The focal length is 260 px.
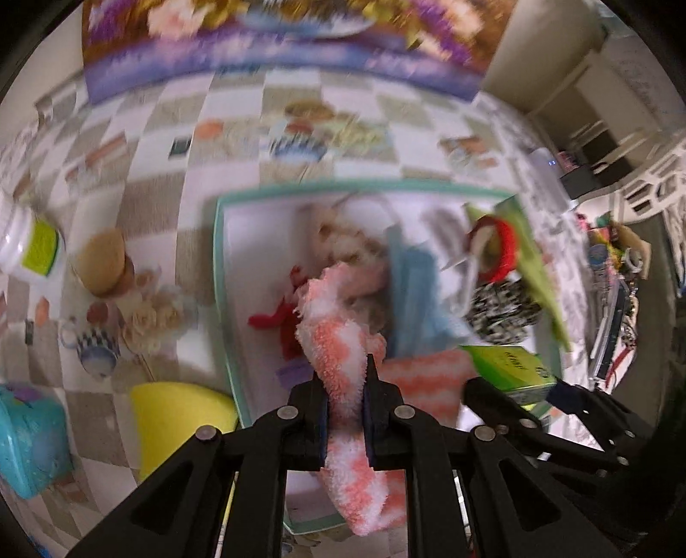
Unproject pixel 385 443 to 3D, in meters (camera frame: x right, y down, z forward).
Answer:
(0.013, 0.044, 0.068)

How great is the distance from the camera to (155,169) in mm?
173

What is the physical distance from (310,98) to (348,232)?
0.185 meters

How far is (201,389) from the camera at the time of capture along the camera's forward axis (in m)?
0.134

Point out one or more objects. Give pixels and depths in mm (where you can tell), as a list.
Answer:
- blue cloth [414,296]: 156 mm
- white tray [223,266]
- leopard-print scrunchie [500,311]: 187 mm
- fuzzy pink-and-white sock [339,344]: 97 mm
- yellow sponge [172,416]: 118 mm

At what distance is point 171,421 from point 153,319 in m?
0.075

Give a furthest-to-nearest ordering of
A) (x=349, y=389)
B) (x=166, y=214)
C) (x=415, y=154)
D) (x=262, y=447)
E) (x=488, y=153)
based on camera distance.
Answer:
(x=488, y=153)
(x=415, y=154)
(x=166, y=214)
(x=349, y=389)
(x=262, y=447)

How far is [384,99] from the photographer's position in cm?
25.1

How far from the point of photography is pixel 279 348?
16.8 cm

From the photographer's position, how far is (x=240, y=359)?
6.33 inches

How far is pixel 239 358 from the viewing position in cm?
16.1

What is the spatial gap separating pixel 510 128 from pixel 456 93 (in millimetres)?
128

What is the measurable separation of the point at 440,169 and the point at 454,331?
6.87 inches

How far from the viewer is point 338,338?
0.320 ft

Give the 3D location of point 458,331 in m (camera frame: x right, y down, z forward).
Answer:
(0.084, 0.026, 0.175)

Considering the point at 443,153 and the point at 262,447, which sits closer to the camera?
the point at 262,447

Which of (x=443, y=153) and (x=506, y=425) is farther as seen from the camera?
(x=443, y=153)

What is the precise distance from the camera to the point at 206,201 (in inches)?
7.06
